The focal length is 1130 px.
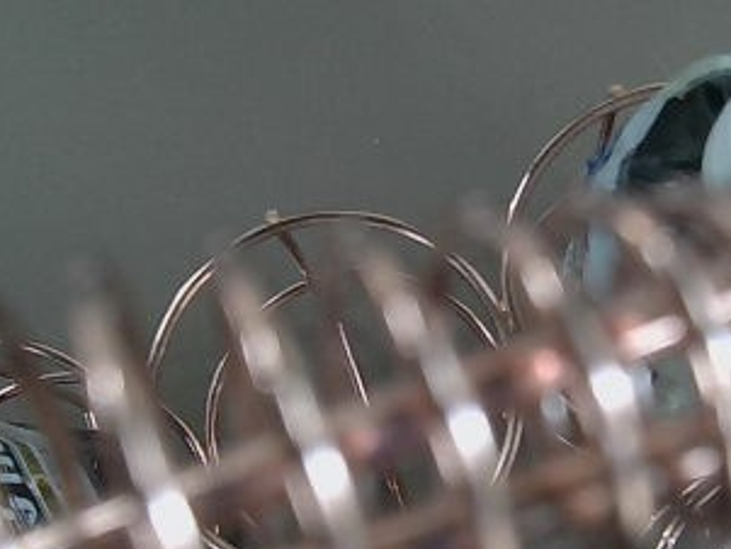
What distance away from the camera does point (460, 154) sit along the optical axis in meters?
0.38

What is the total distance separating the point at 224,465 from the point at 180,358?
0.24m

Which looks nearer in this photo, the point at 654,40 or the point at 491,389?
the point at 491,389

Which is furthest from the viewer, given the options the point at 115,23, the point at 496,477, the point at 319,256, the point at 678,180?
the point at 115,23

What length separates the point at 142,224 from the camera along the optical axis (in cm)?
38.9

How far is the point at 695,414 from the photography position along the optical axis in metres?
0.14

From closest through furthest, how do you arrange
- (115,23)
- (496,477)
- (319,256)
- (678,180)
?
(496,477) < (678,180) < (319,256) < (115,23)

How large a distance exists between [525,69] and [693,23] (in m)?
0.06

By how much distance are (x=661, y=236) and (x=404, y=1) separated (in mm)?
268

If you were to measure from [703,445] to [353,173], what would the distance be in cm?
26.0

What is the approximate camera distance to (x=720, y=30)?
0.39 metres

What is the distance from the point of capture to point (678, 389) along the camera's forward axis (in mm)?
138

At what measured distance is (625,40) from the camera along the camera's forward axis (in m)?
0.39

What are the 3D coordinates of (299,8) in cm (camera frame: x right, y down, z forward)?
(-2.2, -9.1, 40.2)

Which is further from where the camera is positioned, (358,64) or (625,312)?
(358,64)

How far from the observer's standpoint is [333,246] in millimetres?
381

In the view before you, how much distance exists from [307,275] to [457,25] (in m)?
0.10

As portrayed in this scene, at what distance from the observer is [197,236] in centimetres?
38.5

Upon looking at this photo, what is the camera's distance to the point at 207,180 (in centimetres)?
39.0

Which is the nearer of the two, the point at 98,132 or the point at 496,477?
the point at 496,477

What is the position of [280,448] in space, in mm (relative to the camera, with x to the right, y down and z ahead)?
(-10, 21, 136)

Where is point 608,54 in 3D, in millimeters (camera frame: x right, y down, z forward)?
(82, -74, 387)

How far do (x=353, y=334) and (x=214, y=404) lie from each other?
0.169 ft
